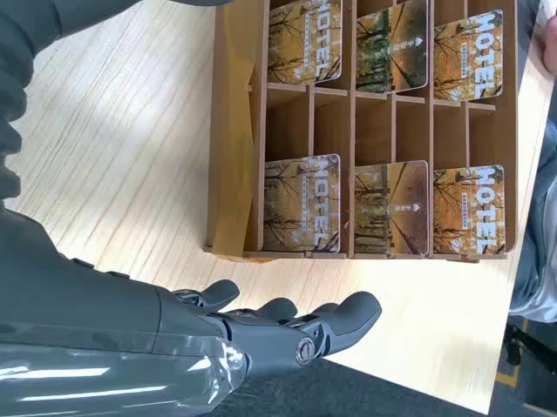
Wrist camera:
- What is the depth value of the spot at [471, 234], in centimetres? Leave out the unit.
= 20.6
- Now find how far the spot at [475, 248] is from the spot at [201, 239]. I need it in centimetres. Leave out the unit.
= 16.5
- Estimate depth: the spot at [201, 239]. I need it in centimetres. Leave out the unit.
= 24.8
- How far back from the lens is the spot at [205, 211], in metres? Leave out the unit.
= 0.249
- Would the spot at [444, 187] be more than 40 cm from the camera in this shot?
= No.
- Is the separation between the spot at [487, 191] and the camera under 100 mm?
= No.
